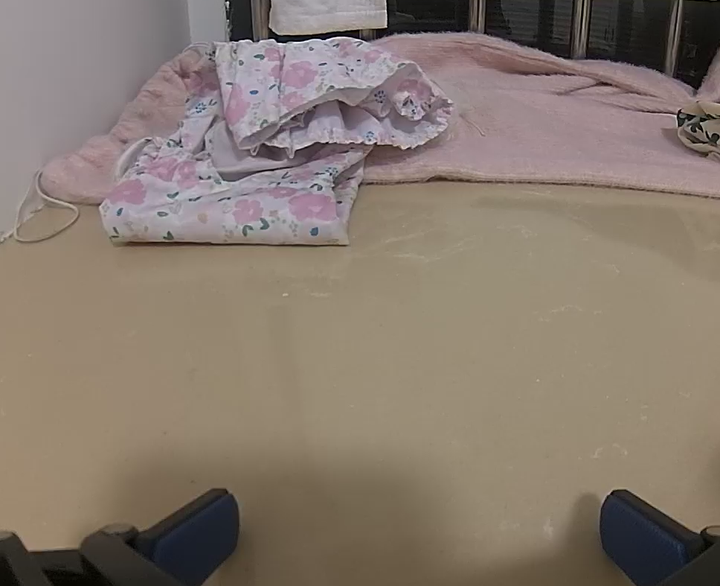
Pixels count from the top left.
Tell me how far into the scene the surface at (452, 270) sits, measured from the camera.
It's 26.6 cm away.

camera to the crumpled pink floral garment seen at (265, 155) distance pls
Maybe 32.9 cm.

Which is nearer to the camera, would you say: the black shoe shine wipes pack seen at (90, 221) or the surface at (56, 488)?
There isn't a black shoe shine wipes pack in this view.

